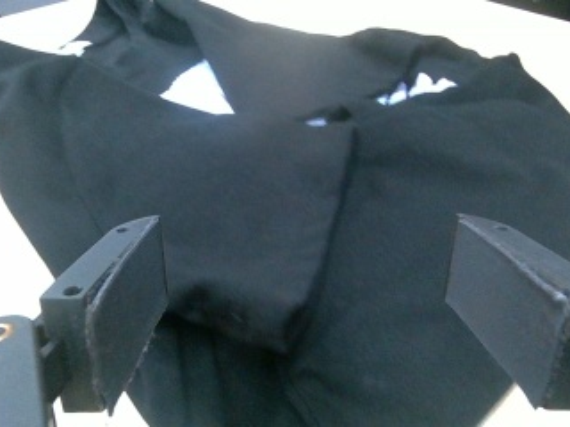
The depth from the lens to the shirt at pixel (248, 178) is 193 mm.
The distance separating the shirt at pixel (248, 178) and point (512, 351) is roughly 140 mm.
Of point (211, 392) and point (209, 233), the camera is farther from point (209, 233).
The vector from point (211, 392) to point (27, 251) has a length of 108 mm.
